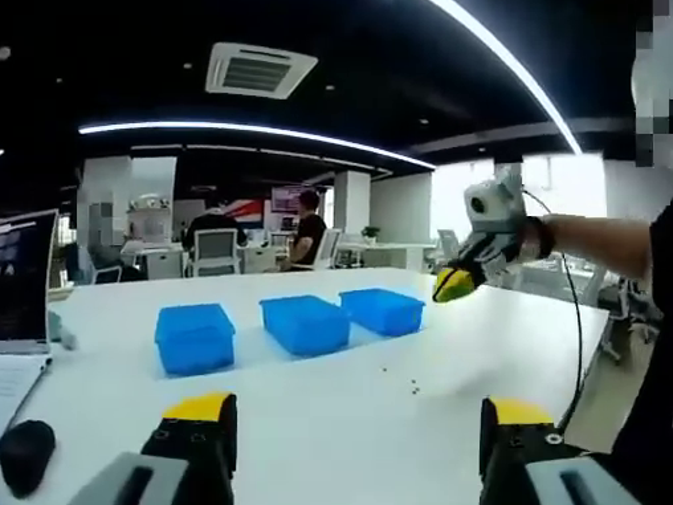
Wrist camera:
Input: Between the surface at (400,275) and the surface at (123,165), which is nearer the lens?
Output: The surface at (400,275)
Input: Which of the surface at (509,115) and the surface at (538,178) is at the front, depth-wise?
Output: The surface at (509,115)
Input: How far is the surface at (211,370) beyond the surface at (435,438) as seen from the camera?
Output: Roughly 0.13 meters
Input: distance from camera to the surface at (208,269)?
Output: Roughly 2.59 meters
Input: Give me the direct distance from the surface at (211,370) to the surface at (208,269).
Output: Roughly 2.51 meters
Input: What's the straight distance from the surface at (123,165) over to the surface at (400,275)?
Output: Roughly 4.34 meters
